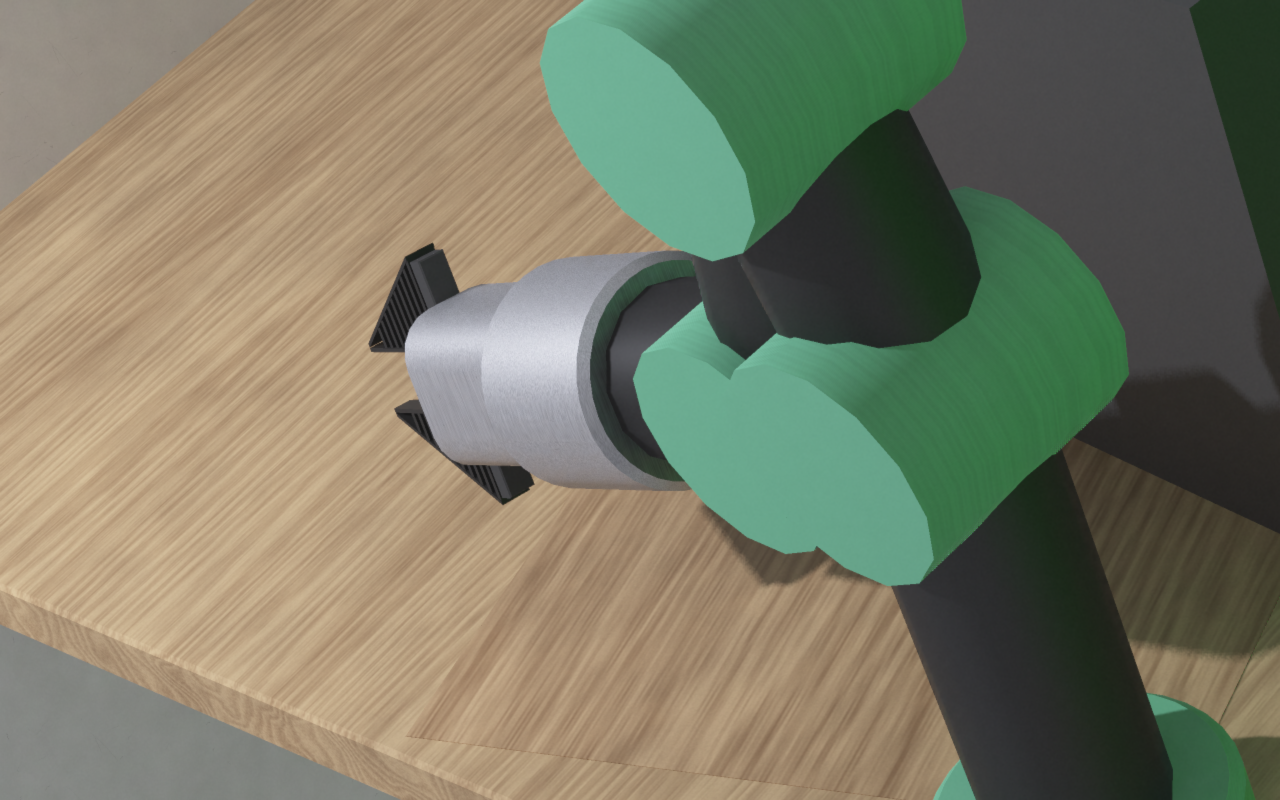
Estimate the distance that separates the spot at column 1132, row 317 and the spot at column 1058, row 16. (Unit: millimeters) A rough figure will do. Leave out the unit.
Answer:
124
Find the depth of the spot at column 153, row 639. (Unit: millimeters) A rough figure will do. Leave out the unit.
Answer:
1316
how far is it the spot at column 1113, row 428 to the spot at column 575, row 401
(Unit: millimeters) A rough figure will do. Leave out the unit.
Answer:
229
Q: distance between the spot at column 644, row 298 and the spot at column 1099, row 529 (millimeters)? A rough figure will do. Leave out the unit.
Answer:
211
